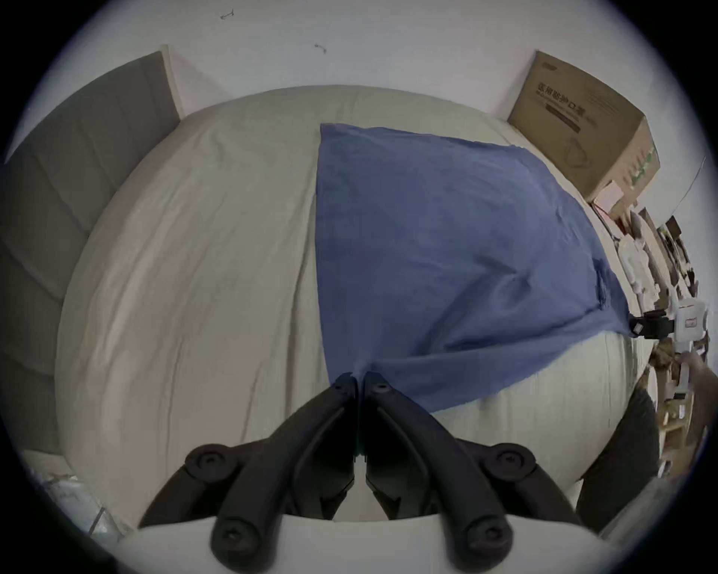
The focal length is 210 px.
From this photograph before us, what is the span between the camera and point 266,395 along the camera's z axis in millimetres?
144

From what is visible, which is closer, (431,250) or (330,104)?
(431,250)

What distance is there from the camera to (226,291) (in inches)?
6.92

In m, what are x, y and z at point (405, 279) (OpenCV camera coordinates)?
(0.049, -0.009, 0.221)

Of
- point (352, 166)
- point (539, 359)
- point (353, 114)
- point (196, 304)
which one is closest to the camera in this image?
point (196, 304)

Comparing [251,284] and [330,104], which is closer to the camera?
[251,284]

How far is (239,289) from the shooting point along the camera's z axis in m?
0.178

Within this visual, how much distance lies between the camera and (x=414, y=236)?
0.243 meters

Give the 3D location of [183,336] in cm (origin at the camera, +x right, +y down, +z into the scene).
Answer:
(-16.4, 4.6, 15.0)

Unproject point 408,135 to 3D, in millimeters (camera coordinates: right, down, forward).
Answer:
(98, -303, 343)

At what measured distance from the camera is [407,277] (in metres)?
0.222

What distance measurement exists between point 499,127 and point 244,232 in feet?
3.162

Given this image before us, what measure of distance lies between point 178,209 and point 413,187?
339mm

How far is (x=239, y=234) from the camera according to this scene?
0.203 metres

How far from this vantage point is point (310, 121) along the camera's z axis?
0.350 m

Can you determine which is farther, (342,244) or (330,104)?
(330,104)

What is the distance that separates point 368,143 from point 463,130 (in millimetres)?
343

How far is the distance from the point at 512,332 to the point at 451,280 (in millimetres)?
100

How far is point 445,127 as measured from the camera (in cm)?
41.0

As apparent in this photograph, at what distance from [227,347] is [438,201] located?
305mm

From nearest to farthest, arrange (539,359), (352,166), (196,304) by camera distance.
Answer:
(196,304) → (539,359) → (352,166)

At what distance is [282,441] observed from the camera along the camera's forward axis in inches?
2.21

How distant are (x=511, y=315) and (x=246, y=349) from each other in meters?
0.285
